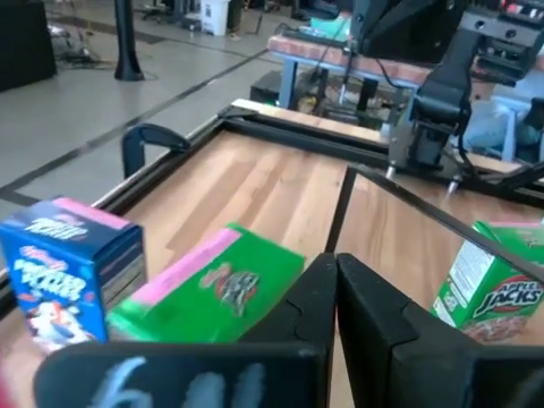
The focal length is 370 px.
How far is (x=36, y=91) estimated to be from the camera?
10.401 feet

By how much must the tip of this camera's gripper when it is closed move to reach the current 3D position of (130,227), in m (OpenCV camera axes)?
(-0.108, -0.006, 0.132)

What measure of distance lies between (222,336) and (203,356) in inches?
3.80

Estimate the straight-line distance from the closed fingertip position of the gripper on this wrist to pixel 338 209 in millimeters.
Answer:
138

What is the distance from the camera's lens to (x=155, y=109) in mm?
3171

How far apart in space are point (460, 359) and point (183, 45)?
5587 millimetres

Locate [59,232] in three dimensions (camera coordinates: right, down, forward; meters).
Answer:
(-0.124, 0.017, 0.226)

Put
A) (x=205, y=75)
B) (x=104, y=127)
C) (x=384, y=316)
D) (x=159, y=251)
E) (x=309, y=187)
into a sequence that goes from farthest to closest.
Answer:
(x=205, y=75), (x=104, y=127), (x=309, y=187), (x=159, y=251), (x=384, y=316)

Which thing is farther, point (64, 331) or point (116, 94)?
point (116, 94)

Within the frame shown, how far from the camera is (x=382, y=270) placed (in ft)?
1.361

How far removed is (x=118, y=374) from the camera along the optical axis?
0.121 feet

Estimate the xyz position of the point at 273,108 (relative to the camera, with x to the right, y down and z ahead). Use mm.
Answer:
(6, -214, 825)

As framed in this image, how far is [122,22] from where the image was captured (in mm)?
3491

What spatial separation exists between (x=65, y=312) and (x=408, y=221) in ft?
1.380

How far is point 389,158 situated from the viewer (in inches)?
24.76

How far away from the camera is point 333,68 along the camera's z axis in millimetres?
1643

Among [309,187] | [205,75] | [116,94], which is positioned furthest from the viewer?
[205,75]

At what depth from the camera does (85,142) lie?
2.547 metres

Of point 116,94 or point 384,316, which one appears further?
point 116,94

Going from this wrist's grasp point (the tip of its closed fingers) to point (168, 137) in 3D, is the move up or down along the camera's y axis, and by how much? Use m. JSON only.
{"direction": "up", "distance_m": 0.118}

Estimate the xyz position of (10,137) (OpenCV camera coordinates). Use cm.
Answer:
(-164.1, -41.9, 246.9)

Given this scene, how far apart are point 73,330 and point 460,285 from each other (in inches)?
12.05

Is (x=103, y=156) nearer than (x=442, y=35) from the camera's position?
No

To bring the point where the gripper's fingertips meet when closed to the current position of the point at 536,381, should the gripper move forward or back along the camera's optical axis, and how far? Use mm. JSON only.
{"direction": "back", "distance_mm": 74}

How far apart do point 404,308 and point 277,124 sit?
2.214ft

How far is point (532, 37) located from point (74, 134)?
2.854 metres

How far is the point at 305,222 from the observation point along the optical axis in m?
0.478
